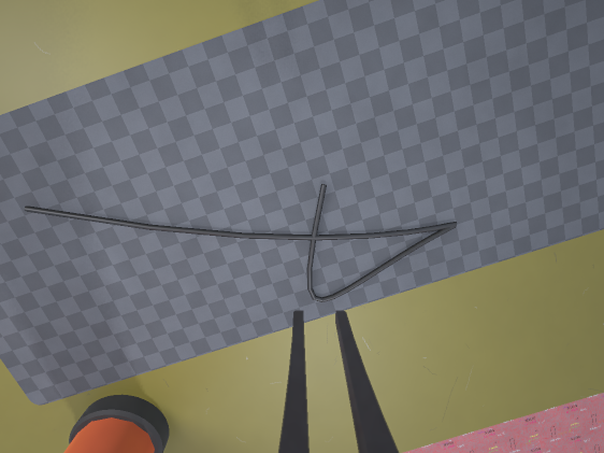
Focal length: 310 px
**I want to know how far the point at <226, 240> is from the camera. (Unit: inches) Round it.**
11 in

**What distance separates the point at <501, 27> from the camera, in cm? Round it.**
24 cm

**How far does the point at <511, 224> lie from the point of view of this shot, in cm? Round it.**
28 cm

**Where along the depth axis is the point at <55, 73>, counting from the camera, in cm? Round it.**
23 cm

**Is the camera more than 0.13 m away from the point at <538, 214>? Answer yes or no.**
yes

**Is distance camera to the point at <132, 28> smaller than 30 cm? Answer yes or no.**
yes

